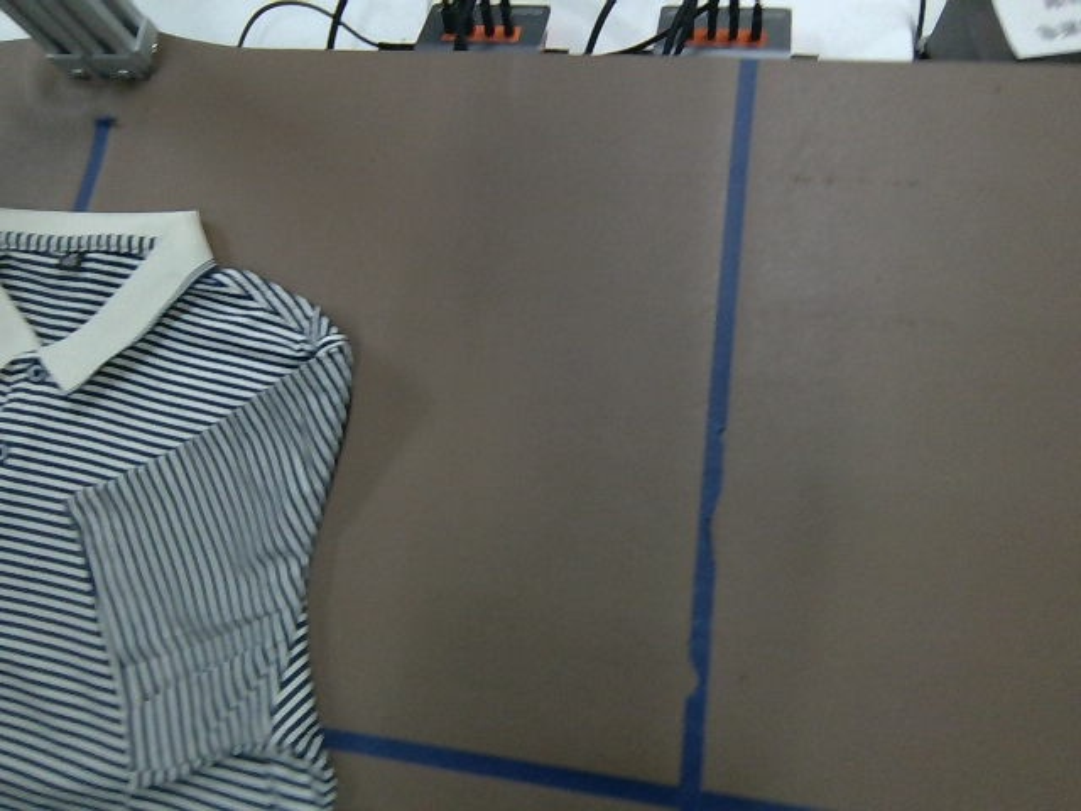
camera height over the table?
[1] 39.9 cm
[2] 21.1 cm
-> [1]
